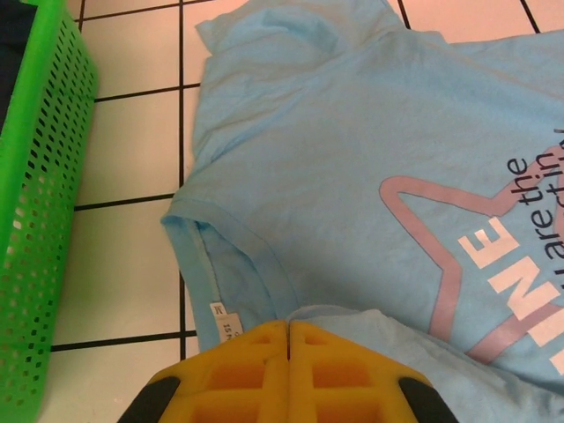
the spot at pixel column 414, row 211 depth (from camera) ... 0.240 meters
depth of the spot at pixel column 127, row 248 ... 0.249 meters
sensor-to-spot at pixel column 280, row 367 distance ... 0.068 meters
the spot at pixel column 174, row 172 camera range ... 0.269 meters
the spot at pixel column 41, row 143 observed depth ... 0.209 meters
